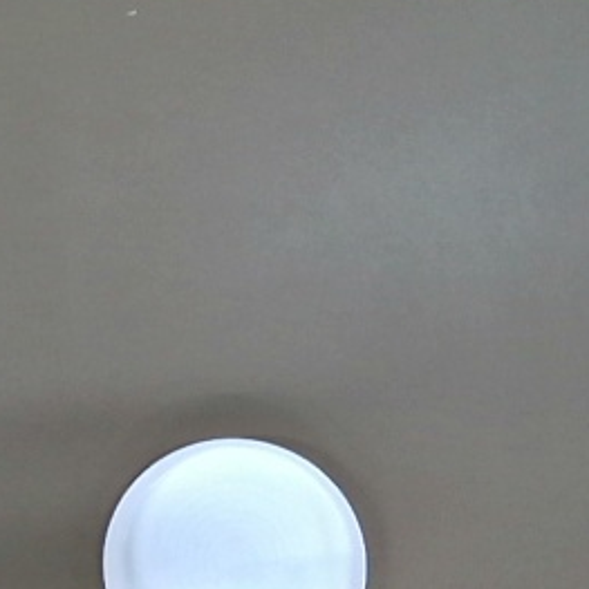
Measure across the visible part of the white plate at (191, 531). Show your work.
Physical span ~ 18.6 cm
Edge pixels: (104, 566), (368, 566)
Span in pixels = 368 - 104 = 264 px
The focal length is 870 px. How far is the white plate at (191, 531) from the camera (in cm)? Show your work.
Distance = focal length * physical span / span in pixels = 870 * 18.6 / 264 = 61.3 cm
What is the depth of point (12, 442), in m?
0.617
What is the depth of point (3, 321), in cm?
60.6
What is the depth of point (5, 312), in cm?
60.5
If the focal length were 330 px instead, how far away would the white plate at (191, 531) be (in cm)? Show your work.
Distance = focal length * physical span / span in pixels = 330 * 18.6 / 264 = 23.3 cm
